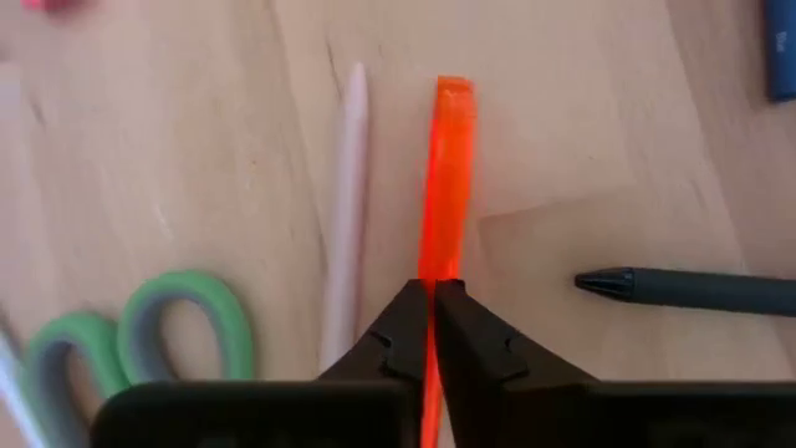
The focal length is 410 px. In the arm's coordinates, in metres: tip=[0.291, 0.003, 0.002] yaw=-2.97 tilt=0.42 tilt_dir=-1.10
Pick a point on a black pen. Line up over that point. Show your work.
Black pen: pixel (690, 290)
Where the gripper would land: (435, 291)
Offset right in the picture ≈ 0.069 m
Offset up in the picture ≈ 0.002 m
Picture right, in the arm's axes = (cos(yaw), sin(yaw)) = (cos(-2.97), sin(-2.97)) = (-0.985, -0.171)
Picture up, in the arm's axes = (-sin(yaw), cos(yaw)) = (0.171, -0.985)
Move = offset right * picture right + offset up * picture up = 0.069 * (-0.985, -0.171) + 0.002 * (0.171, -0.985) = (-0.068, -0.014) m
New position = tip + move = (0.291, 0.003) + (-0.068, -0.014) = (0.223, -0.011) m
Distance to move = sqrt((-0.068)^2 + (-0.014)^2) = 0.069 m
Lined up already (within 0.02 m)? 0.069 >= 0.02, so no
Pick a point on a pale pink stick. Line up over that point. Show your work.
Pale pink stick: pixel (345, 213)
Where the gripper would land: (435, 291)
Offset right in the picture ≈ -0.027 m
Offset up in the picture ≈ 0.023 m
Picture right, in the arm's axes = (cos(yaw), sin(yaw)) = (cos(-2.97), sin(-2.97)) = (-0.985, -0.171)
Picture up, in the arm's axes = (-sin(yaw), cos(yaw)) = (0.171, -0.985)
Move = offset right * picture right + offset up * picture up = -0.027 * (-0.985, -0.171) + 0.023 * (0.171, -0.985) = (0.031, -0.018) m
New position = tip + move = (0.291, 0.003) + (0.031, -0.018) = (0.322, -0.015) m
Distance to move = sqrt(0.031^2 + (-0.018)^2) = 0.036 m
Lined up already (within 0.02 m)? 0.036 >= 0.02, so no
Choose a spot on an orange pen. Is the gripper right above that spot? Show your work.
Orange pen: pixel (444, 174)
Where the gripper would land: (435, 291)
Offset right in the picture ≈ 0.003 m
Offset up in the picture ≈ 0.033 m
Picture right, in the arm's axes = (cos(yaw), sin(yaw)) = (cos(-2.97), sin(-2.97)) = (-0.985, -0.171)
Picture up, in the arm's axes = (-sin(yaw), cos(yaw)) = (0.171, -0.985)
Move = offset right * picture right + offset up * picture up = 0.003 * (-0.985, -0.171) + 0.033 * (0.171, -0.985) = (0.003, -0.033) m
New position = tip + move = (0.291, 0.003) + (0.003, -0.033) = (0.294, -0.030) m
Distance to move = sqrt(0.003^2 + (-0.033)^2) = 0.033 m
Lined up (within 0.02 m)? 0.033 >= 0.02, so no
